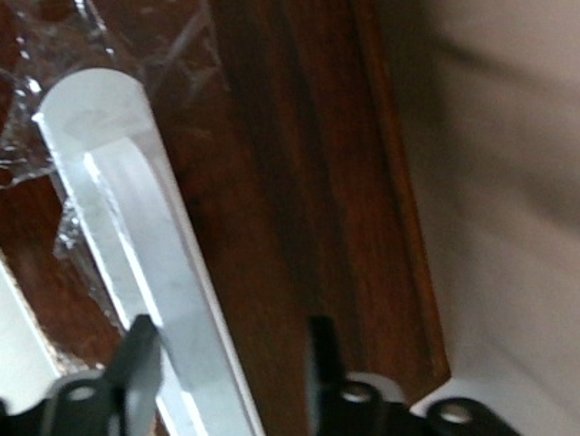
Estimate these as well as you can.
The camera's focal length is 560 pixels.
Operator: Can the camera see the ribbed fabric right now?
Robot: No.
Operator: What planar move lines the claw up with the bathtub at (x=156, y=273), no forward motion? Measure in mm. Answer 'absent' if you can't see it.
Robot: absent
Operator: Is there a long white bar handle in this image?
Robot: Yes.
